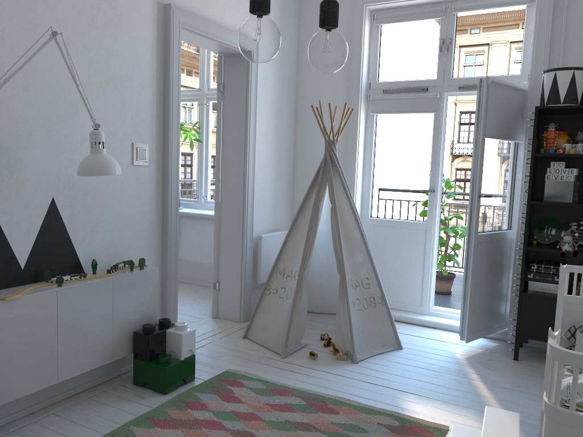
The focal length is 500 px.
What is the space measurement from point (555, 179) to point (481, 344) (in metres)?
1.28

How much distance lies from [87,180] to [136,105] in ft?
1.80

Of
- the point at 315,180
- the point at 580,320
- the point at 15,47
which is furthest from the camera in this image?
the point at 315,180

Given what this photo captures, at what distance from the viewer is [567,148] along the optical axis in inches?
126

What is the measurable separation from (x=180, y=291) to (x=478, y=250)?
9.15ft

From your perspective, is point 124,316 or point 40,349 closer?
point 40,349

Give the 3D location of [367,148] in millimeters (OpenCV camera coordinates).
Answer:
(652, -639, 4331)

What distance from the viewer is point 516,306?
3.70 meters

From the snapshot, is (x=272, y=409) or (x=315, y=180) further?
(x=315, y=180)

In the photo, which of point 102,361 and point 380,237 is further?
point 380,237

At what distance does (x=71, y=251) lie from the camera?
259cm

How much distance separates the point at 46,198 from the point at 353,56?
8.94ft

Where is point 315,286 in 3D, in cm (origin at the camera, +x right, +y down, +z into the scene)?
(20, 53, 420)

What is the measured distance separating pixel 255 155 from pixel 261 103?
0.44m

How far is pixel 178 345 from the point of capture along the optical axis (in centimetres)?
277

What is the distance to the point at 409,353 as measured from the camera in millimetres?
3445

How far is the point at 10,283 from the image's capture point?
2.32m

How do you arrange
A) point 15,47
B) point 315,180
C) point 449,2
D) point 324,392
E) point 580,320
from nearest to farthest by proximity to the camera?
1. point 15,47
2. point 580,320
3. point 324,392
4. point 315,180
5. point 449,2

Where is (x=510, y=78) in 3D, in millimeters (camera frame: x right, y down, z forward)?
(1625, -1072, 3747)

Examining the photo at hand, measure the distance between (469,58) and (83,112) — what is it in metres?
2.85

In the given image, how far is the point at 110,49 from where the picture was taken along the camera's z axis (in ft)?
8.87

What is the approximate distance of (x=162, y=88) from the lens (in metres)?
3.06

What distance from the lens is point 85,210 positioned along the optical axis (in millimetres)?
2646
